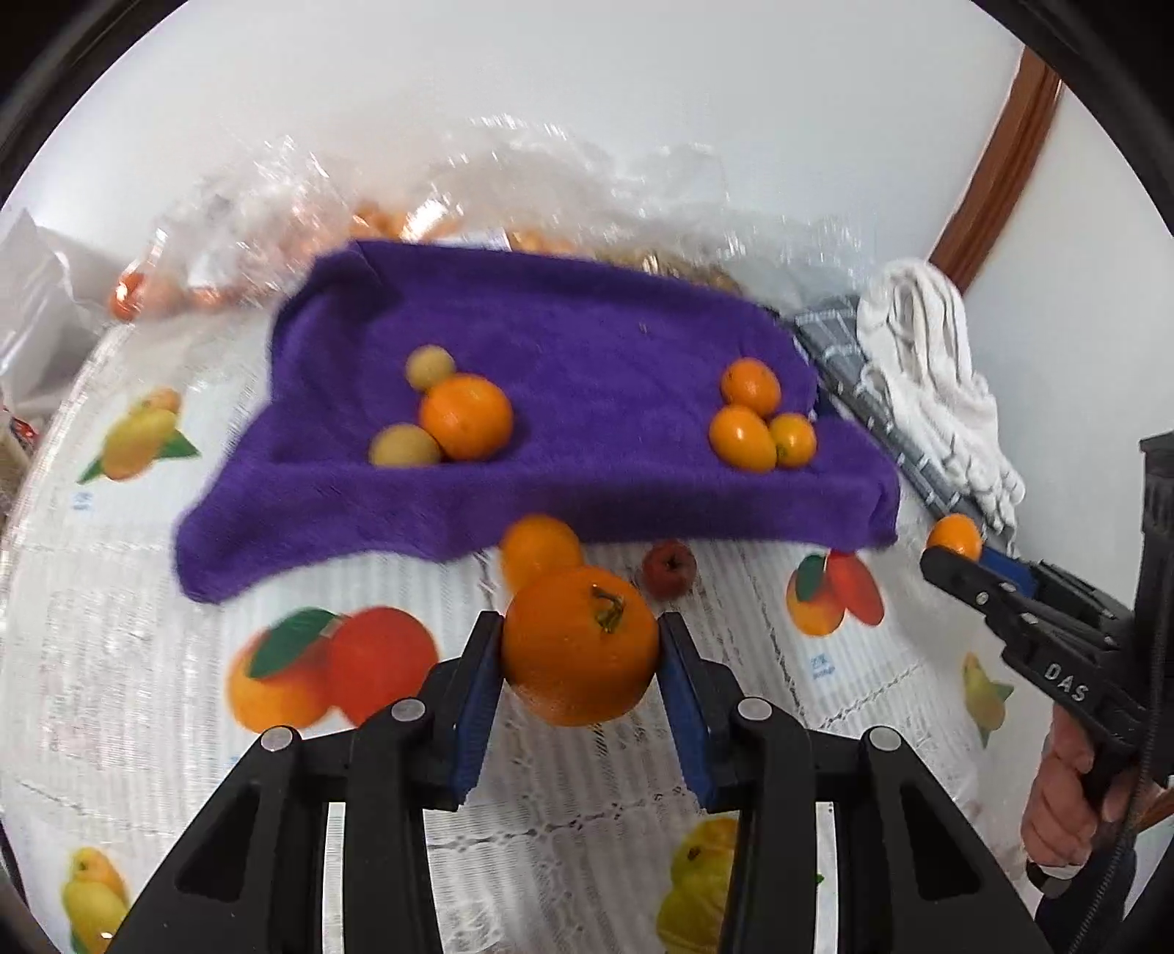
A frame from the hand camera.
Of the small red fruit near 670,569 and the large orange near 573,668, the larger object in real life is the large orange.
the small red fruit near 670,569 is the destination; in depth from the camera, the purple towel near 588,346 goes closer
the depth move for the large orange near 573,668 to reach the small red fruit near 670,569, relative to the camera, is farther
